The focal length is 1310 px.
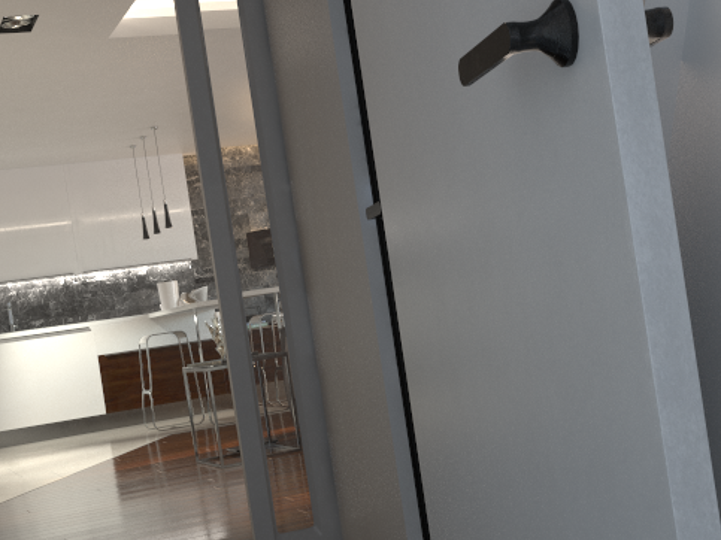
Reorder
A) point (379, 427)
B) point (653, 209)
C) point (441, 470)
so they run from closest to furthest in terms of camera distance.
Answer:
point (653, 209)
point (441, 470)
point (379, 427)

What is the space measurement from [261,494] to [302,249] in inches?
30.6

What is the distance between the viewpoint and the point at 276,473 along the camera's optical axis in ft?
13.6

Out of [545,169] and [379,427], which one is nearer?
[545,169]

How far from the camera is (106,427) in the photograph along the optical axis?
1201cm

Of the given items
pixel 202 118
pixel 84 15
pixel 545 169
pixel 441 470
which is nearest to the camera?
pixel 545 169

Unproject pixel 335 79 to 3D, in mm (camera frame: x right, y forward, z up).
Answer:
(-60, 3200, 461)

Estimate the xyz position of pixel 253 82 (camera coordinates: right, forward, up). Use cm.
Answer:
(-34, 422, 60)

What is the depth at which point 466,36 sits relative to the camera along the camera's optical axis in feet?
4.78

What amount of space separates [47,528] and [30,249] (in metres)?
6.79

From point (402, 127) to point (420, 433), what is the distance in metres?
0.47

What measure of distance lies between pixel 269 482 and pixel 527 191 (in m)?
2.94

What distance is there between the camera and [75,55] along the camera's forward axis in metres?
7.94

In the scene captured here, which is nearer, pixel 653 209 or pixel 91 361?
pixel 653 209

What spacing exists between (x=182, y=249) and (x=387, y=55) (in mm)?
11019

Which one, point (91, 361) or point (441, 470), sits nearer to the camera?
point (441, 470)

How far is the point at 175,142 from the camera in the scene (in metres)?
12.0

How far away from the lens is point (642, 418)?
43.7 inches

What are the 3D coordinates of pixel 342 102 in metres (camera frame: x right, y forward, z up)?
(-0.04, 3.15, 0.40)

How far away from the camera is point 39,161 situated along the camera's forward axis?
12.0 meters

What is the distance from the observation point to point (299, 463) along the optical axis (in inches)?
164

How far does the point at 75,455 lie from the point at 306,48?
664 cm

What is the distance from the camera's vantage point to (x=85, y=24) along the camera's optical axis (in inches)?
284
